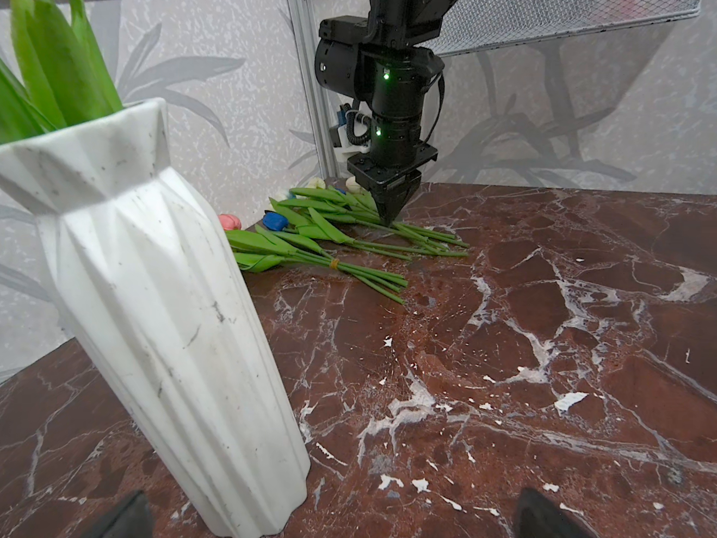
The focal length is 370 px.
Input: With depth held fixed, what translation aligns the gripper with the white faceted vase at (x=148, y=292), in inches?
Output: Left 3.0 inches, up 0.9 inches
